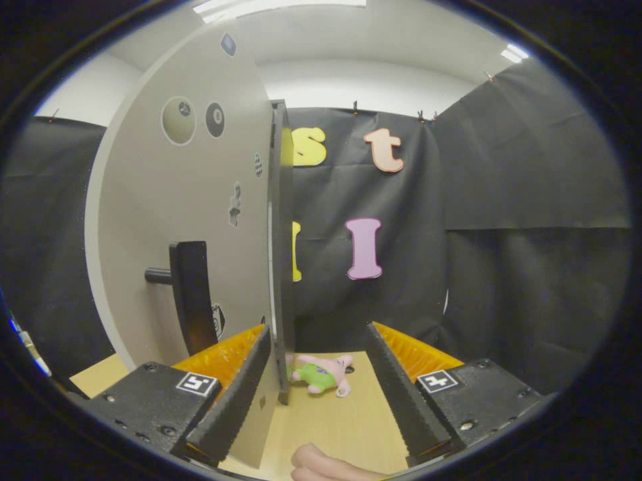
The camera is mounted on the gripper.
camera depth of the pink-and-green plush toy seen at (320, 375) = 57.1 cm
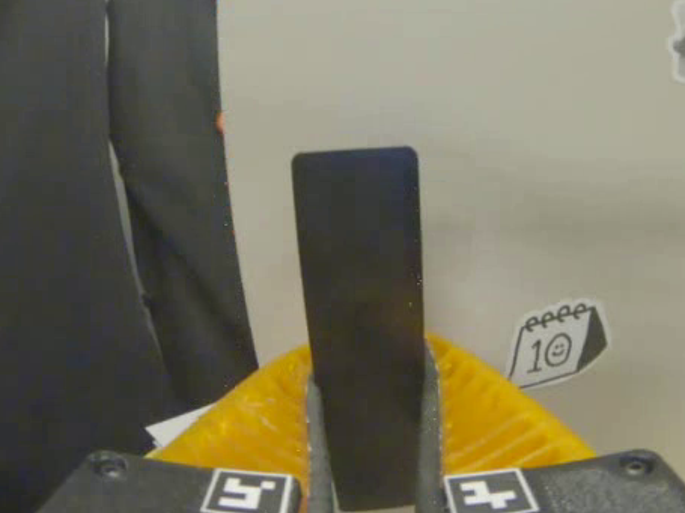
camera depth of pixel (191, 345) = 109.0 cm
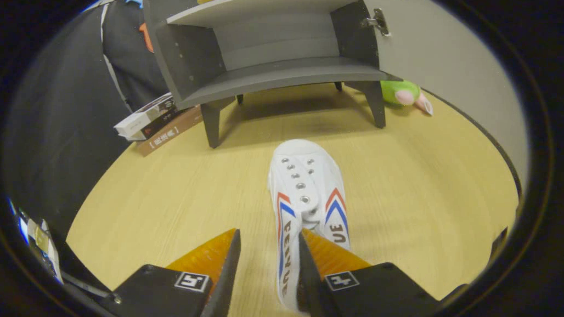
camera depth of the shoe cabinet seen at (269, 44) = 41.1 cm
